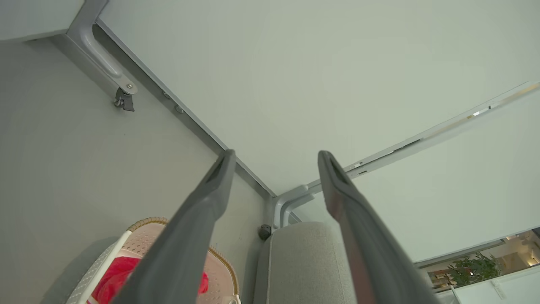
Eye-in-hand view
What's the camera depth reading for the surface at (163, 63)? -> 0.651 m
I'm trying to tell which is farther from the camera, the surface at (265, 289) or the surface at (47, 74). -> The surface at (265, 289)
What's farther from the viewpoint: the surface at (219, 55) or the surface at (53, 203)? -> The surface at (219, 55)
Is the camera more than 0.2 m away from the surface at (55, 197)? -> Yes
